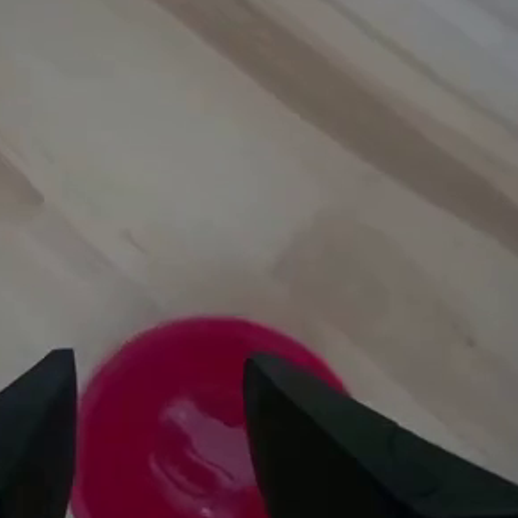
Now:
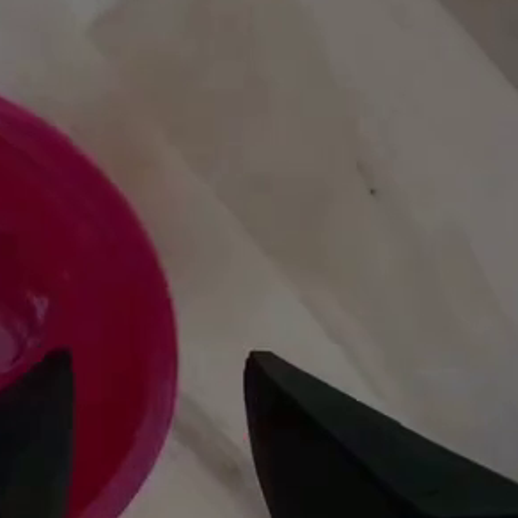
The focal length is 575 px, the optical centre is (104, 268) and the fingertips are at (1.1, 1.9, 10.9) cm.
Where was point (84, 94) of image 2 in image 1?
[274, 305]
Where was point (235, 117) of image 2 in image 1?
[368, 308]
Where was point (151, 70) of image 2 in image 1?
[311, 287]
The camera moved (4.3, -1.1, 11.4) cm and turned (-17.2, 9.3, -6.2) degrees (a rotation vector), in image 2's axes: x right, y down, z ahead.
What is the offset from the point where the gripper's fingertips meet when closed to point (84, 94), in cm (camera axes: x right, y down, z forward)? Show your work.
Match in image 1: (274, 305)
Lens distortion: small
Corrected for the turn = (274, 305) rotated by (17.2, -9.3, 6.2) degrees = (183, 145)
Parallax in x = 183 - 84 = 99 px
Pixels from centre = 183 - 104 = 79 px
Depth = (focal length · move right - pixels from centre · move ahead) / parallax = (575 · 4.3 - 79 · 11.4) / 99 = (2472.5 - 900.6) / 99 = 1571.9 / 99 = 15.9 cm
Right of the camera = (x - centre x) · depth / focal length = (84 - 104) · 15.9 / 575 = -0.6 cm
Down from the camera = (y - centre y) · depth / focal length = (94 - 268) · 15.9 / 575 = -4.8 cm
Offset = (right, down, depth) - fingertips = (-0.6, -4.8, 15.9) - (1.1, 1.9, 10.9) = (-1.7, -6.7, 5.0) cm
Between the fingers? no
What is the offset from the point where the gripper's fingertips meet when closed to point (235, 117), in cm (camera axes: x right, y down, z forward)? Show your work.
Match in image 1: (368, 308)
Lens distortion: small
Corrected for the turn = (368, 308) rotated by (17.2, -9.3, 6.2) degrees = (269, 158)
Parallax in y = 158 - 117 = 41 px
Pixels from centre = 158 - 268 = -110 px
Depth = (focal length · move down - pixels from centre · move ahead) / parallax = (575 · (-1.1) - (-110) · 11.4) / 41 = (-632.5 - (-1254)) / 41 = 621.5 / 41 = 15.2 cm
Right of the camera = (x - centre x) · depth / focal length = (235 - 104) · 15.2 / 575 = 3.5 cm
Down from the camera = (y - centre y) · depth / focal length = (117 - 268) · 15.2 / 575 = -4.0 cm
Offset = (right, down, depth) - fingertips = (3.5, -4.0, 15.2) - (1.1, 1.9, 10.9) = (2.4, -5.9, 4.3) cm
Between the fingers? no
